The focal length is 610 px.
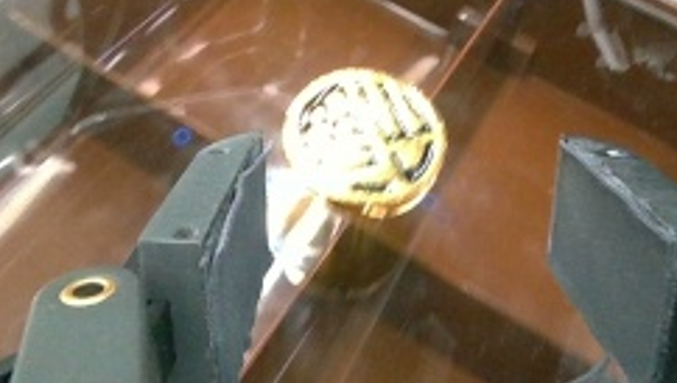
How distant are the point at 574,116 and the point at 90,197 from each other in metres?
0.18

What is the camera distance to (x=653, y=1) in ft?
0.66

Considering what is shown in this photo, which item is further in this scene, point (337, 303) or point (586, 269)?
point (337, 303)

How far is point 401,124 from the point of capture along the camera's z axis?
0.10 m

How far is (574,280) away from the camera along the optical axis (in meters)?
0.10

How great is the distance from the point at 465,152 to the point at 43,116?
15.4 centimetres

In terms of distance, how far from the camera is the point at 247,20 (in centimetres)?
25.6

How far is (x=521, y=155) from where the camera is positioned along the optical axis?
0.23 metres

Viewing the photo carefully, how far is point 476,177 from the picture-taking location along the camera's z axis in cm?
22.4

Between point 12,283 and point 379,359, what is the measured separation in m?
0.12

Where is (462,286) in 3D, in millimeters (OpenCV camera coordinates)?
(42, 31, 204)

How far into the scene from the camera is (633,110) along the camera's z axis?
0.23 meters

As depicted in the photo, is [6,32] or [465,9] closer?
[6,32]

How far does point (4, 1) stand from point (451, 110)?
0.517 ft

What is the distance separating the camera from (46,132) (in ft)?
0.72

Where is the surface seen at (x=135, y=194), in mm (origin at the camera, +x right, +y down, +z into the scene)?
(-69, 1, 211)

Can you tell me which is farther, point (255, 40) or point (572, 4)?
point (255, 40)

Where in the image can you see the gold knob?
[365,141]
